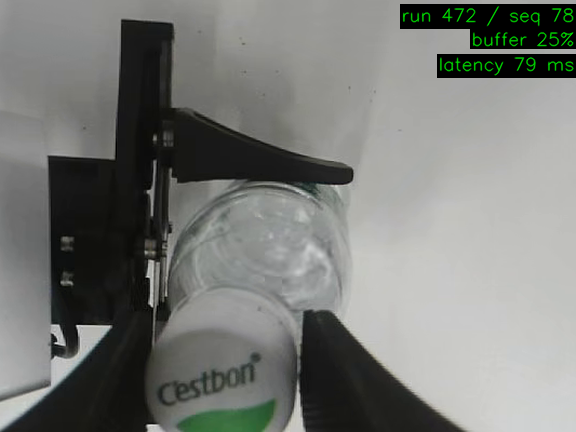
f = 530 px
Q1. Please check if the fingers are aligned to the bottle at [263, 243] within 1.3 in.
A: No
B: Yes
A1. B: Yes

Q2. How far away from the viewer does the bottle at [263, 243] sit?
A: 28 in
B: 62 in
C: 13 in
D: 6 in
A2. D: 6 in

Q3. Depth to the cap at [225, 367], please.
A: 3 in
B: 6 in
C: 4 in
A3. C: 4 in

